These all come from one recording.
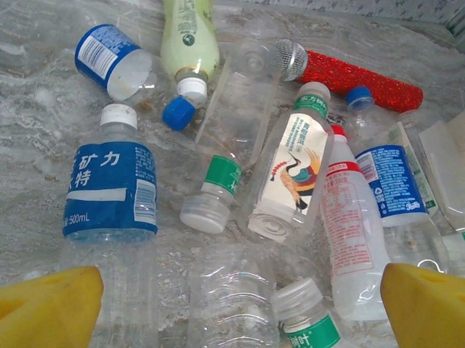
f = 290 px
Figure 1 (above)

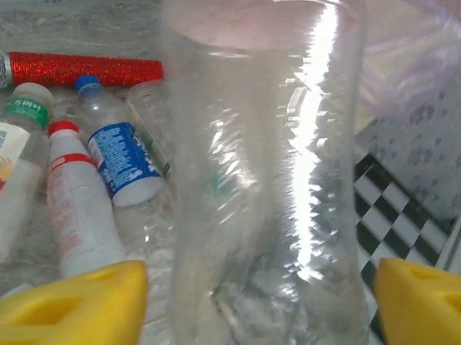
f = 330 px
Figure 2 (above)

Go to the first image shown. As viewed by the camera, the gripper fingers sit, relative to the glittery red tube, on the left.
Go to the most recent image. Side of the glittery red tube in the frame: left.
